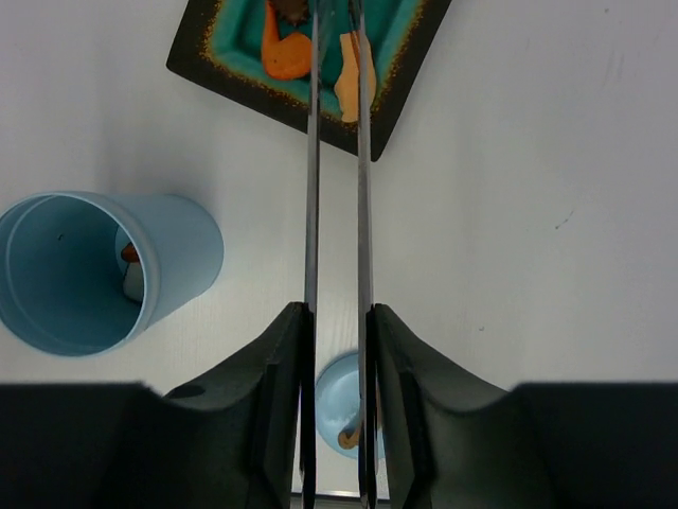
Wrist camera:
Would you say the surface at (113, 30) lies more than 0.81 m from where the camera is? Answer: Nope.
So how far away from us is the surface at (387, 23) in this picture? Answer: 0.362 m.
Which one is farther, camera-wise: the surface at (135, 380) or the surface at (397, 83)? Answer: The surface at (135, 380).
Work out how far the surface at (113, 30) is from the surface at (387, 23). Answer: 0.249 m.
distance camera the surface at (404, 81) Answer: 0.358 m.
Please report the distance between the lens and the surface at (128, 212). Answer: 0.260 m.
